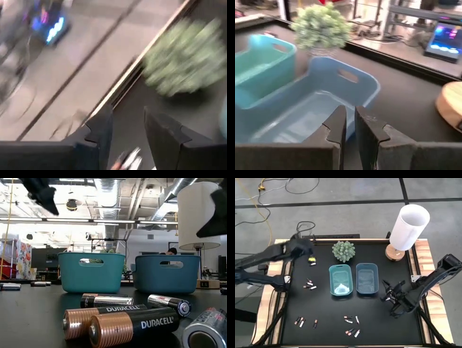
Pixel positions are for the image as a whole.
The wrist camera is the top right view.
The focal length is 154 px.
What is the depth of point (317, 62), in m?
0.290
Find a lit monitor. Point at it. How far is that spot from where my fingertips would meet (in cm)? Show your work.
Where the fingertips would meet: pixel (349, 111), depth ≈ 10.9 cm
Lit monitor: pixel (446, 40), depth ≈ 203.1 cm
Ahead = object depth − fingertip depth = 203.1 − 10.9 = 192.2 cm
Right of the fingertips ≈ 147.9 cm
Down from the fingertips ≈ -61.5 cm
Straight-line distance = √(ahead² + right² + down²) = √(192.2² + 147.9² + (-61.5)²) = 250.2 cm
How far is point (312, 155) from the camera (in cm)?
3.4
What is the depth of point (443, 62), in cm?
208.1
